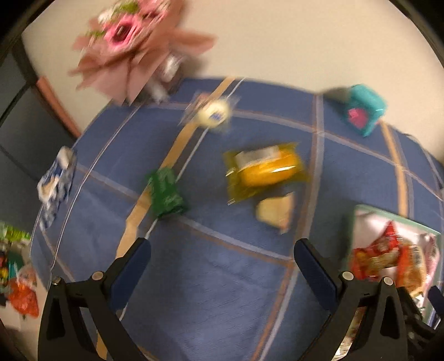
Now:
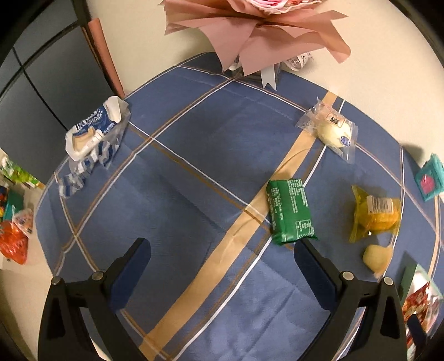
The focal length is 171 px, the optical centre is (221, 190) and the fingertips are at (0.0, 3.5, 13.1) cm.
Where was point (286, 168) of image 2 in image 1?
[168, 161]
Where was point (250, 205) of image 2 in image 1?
[141, 197]
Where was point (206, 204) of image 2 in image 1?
[116, 205]
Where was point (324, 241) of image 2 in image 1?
[204, 208]
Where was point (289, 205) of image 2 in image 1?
[159, 188]
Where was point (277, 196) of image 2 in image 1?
[150, 184]
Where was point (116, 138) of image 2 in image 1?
[68, 178]
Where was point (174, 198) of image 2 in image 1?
[102, 209]
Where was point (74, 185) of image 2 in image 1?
[49, 220]
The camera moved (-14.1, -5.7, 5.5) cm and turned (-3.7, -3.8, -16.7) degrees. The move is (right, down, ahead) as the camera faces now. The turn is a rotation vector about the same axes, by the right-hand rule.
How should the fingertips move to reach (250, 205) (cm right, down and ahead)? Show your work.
Same point in image 1: (141, 197)
Lens distortion: too large to triangulate
Depth ~ 20.4 cm
Right of the camera = (x - centre x) * depth / focal length = (250 - 221) * 20.4 / 171 = 3.5 cm
Down from the camera = (y - centre y) * depth / focal length = (205 - 190) * 20.4 / 171 = 1.8 cm
From the fingertips = (right, down, depth) - fingertips = (3.5, 1.8, 20.4) - (0.0, 3.5, 13.1) = (3.5, -1.7, 7.3) cm
Between the fingers? no
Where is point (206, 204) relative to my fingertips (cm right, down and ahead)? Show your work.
Same point in image 1: (116, 205)
Lens distortion: too large to triangulate
Depth ~ 20.8 cm
Right of the camera = (x - centre x) * depth / focal length = (206 - 221) * 20.8 / 171 = -1.8 cm
Down from the camera = (y - centre y) * depth / focal length = (204 - 190) * 20.8 / 171 = 1.7 cm
From the fingertips = (right, down, depth) - fingertips = (-1.8, 1.7, 20.8) - (0.0, 3.5, 13.1) = (-1.8, -1.8, 7.7) cm
Between the fingers? no
